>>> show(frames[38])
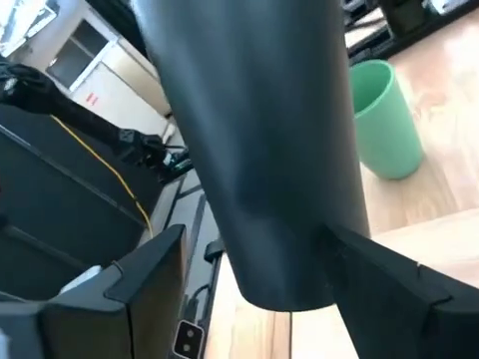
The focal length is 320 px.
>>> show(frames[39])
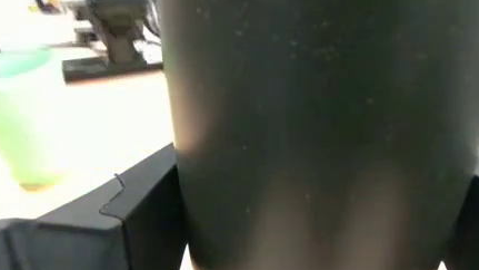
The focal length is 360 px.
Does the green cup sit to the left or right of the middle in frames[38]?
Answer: right
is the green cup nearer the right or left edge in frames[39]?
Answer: left
